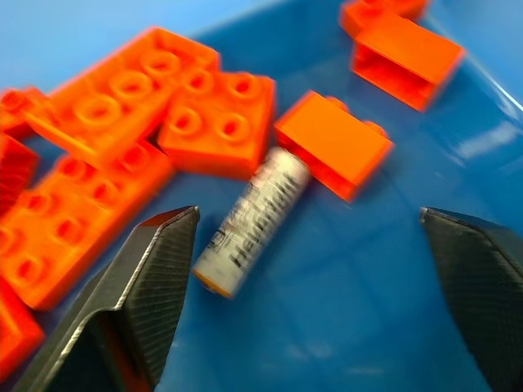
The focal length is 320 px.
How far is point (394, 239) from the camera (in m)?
0.099
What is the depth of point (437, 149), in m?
0.110
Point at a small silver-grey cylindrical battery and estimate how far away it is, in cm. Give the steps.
Pixel: (280, 180)
Edges: (208, 288), (295, 157)
Apparent size = √((295 − 208)² + (288 − 157)²) = 157 px
Real size ≈ 4.7 cm
Distance = focal length × real size / apparent size = 320 × 4.7 / 157 = 9.6 cm
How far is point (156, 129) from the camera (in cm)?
11.3
